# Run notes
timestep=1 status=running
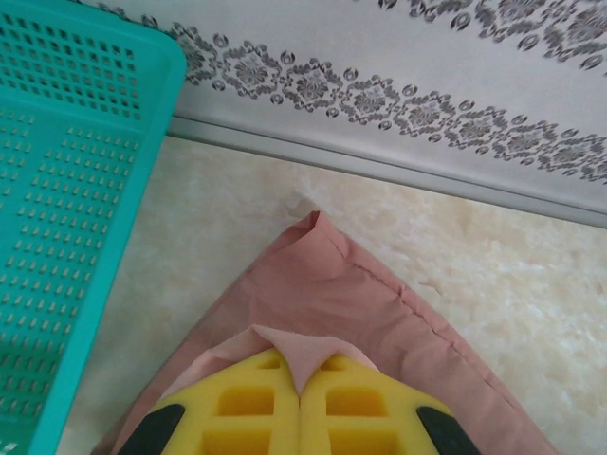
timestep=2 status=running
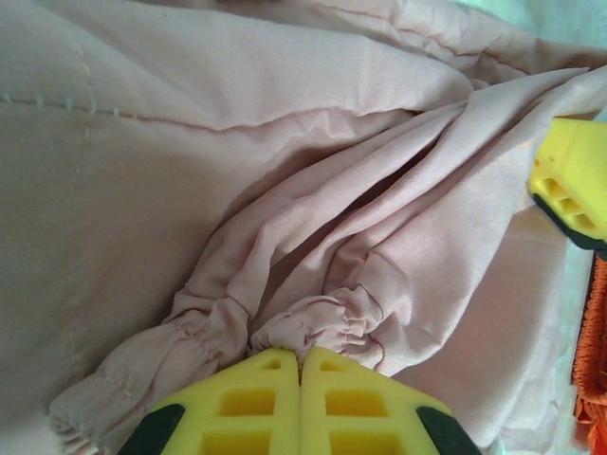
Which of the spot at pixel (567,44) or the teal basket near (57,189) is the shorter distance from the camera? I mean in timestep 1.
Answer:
the spot at pixel (567,44)
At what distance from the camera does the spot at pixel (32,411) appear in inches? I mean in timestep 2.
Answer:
roughly 3.6 inches
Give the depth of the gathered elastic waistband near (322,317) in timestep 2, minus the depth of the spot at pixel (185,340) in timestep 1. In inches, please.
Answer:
-9.0 inches
